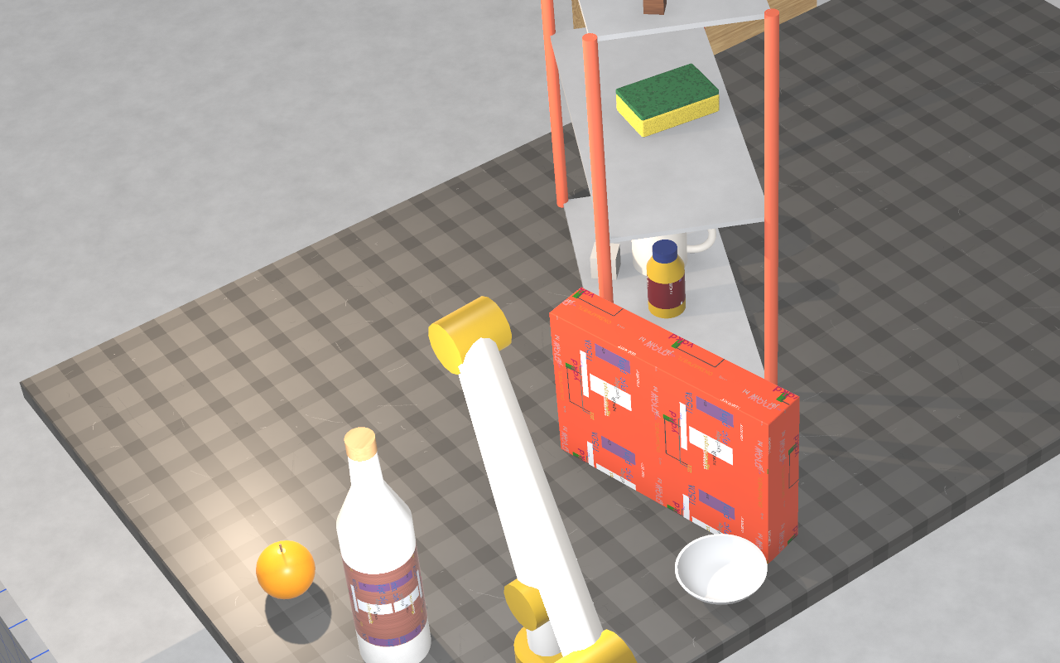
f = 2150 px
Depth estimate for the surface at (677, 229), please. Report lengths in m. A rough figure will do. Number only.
2.3
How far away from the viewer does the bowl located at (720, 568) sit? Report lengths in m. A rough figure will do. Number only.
2.3
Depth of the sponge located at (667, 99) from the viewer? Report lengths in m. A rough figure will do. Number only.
2.5
